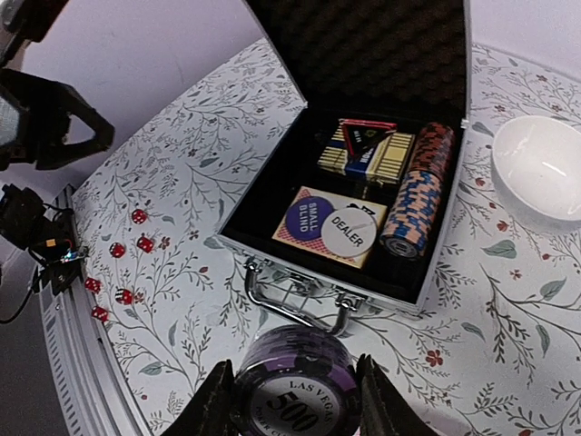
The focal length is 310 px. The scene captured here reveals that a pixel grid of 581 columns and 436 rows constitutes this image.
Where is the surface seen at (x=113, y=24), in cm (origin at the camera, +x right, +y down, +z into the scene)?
(-37.5, -40.5, 48.9)

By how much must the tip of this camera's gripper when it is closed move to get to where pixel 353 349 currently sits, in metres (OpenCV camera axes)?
(0.048, 0.055, 0.138)

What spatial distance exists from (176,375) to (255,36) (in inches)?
30.74

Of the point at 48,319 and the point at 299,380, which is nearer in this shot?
the point at 299,380

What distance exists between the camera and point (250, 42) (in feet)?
2.37

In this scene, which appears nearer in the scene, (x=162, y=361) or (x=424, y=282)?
(x=424, y=282)

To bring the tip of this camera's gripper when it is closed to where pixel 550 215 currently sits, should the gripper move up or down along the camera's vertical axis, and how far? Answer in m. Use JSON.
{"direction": "up", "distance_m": 0.053}

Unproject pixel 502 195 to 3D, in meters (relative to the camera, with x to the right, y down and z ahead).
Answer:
(0.173, -0.017, 0.214)

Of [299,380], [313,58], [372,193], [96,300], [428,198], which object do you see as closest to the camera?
[299,380]

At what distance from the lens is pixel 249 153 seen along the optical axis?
414 mm

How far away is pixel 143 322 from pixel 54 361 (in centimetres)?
19.0

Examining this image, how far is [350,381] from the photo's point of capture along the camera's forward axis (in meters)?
0.08

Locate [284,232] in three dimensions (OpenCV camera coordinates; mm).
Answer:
(-7, 15, 289)

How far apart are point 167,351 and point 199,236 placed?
0.14 metres

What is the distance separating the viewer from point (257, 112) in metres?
0.47

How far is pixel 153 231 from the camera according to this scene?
391 millimetres

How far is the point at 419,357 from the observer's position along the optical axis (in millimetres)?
210

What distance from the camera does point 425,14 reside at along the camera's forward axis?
0.654ft

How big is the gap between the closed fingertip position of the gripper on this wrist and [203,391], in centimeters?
3.4

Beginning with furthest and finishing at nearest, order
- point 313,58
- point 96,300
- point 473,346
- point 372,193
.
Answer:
point 96,300 > point 313,58 > point 372,193 > point 473,346

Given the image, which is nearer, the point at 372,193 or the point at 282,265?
the point at 282,265

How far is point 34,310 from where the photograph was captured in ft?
1.28

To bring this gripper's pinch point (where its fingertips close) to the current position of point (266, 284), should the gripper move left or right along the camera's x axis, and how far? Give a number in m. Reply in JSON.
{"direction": "left", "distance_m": 0.026}

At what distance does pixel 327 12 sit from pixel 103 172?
20.66 inches

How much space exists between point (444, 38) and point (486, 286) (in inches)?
8.40

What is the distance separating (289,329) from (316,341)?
12 millimetres

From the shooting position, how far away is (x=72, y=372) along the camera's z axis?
0.30 m
